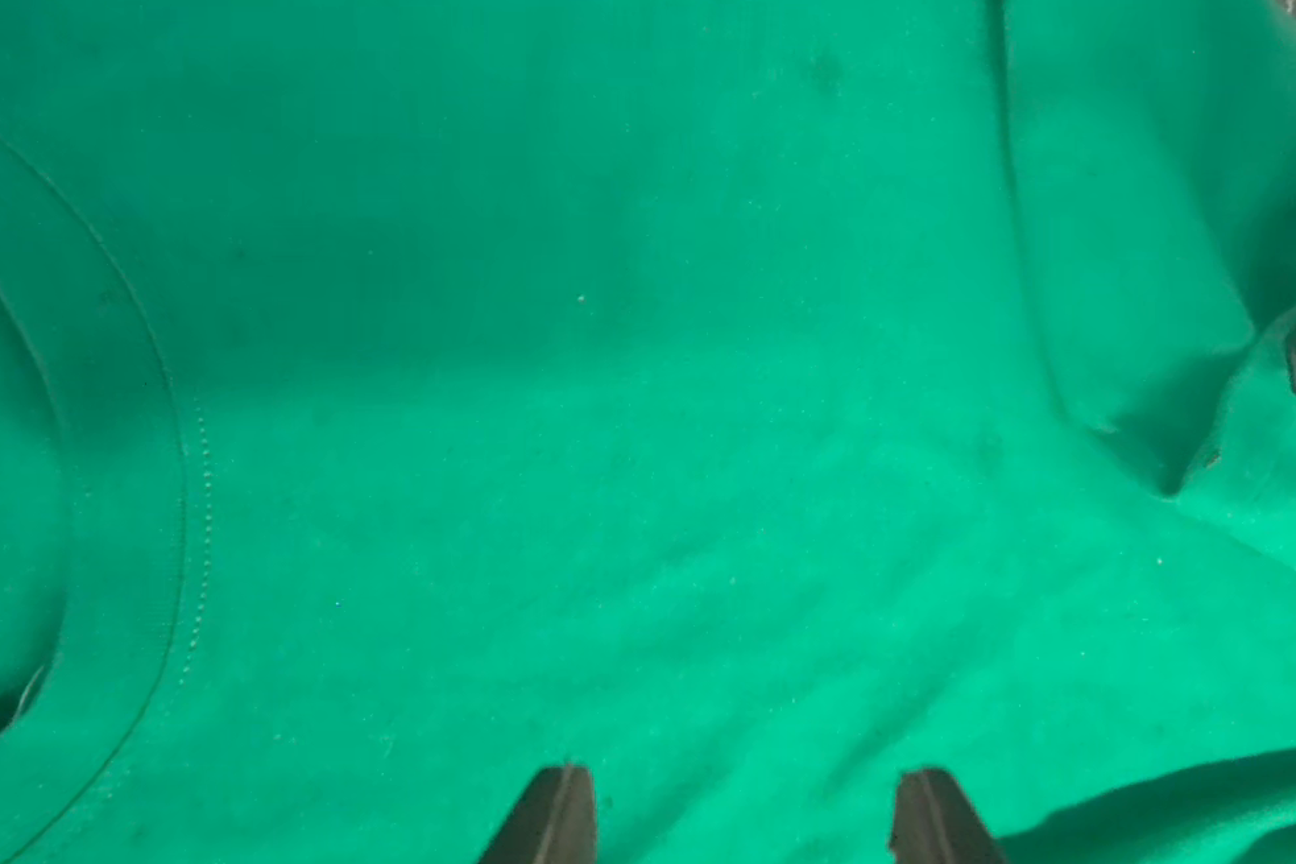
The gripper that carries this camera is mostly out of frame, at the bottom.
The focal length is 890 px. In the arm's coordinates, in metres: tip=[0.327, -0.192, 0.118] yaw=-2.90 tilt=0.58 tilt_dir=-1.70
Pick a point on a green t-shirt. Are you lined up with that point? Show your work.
Green t-shirt: at (450, 165)
Spot straight below the gripper: (642, 592)
Gap right in the image ≈ -0.042 m
Gap up in the image ≈ 0.087 m
Image right, in the arm's axes = (cos(yaw), sin(yaw)) = (cos(-2.90), sin(-2.90)) = (-0.971, -0.239)
Image up, in the arm's axes = (-sin(yaw), cos(yaw)) = (0.239, -0.971)
Move = gap right * image right + gap up * image up = -0.042 * (-0.971, -0.239) + 0.087 * (0.239, -0.971) = (0.062, -0.074) m
Target = tip + move = (0.327, -0.192) + (0.062, -0.074) = (0.389, -0.266) m
Length of the move = sqrt(0.062^2 + (-0.074)^2) = 0.097 m
Lined up (within 0.02 m)? 0.097 >= 0.02, so no
